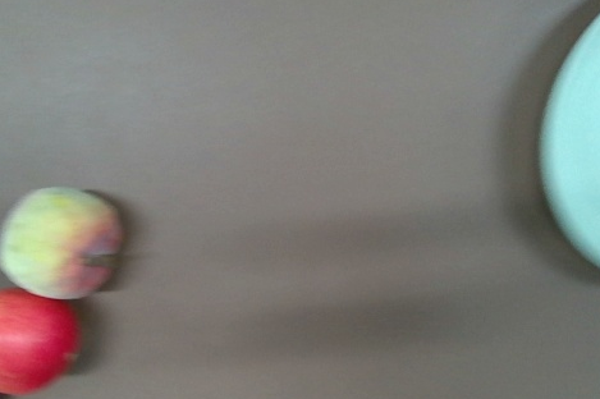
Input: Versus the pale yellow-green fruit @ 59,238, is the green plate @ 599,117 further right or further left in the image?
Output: Right.
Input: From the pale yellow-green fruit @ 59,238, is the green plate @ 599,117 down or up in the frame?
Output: Up.
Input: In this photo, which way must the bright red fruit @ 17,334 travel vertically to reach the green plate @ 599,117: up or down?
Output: Up.
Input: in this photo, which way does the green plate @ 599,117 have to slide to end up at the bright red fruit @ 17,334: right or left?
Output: Left.
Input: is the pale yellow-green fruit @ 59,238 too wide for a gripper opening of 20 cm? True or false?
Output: False.
